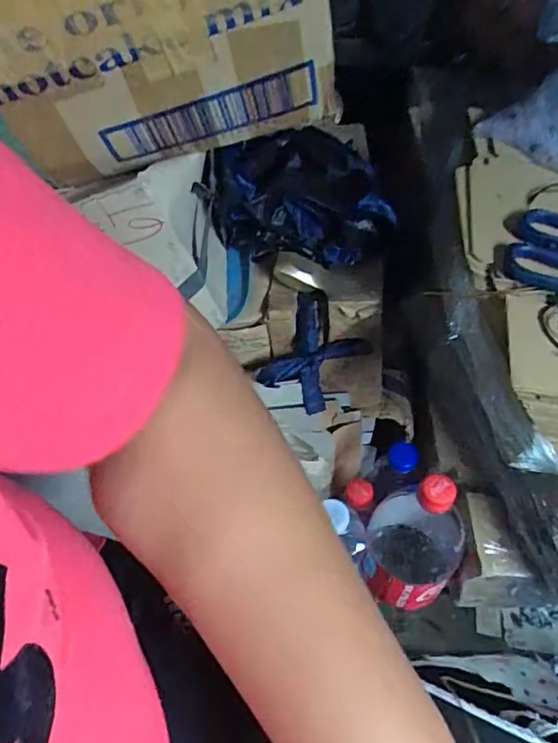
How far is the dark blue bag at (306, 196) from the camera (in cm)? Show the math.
Edges: (196, 194), (381, 195)
Actual size: about 17.4 cm
Size in the image = sqrt((381 - 196)^2 + (195 - 194)^2) = 185 px
Focal length: about 570 px
Depth = focal length * actual size / size in the image = 570 * 17.4 / 185 = 53.6 cm
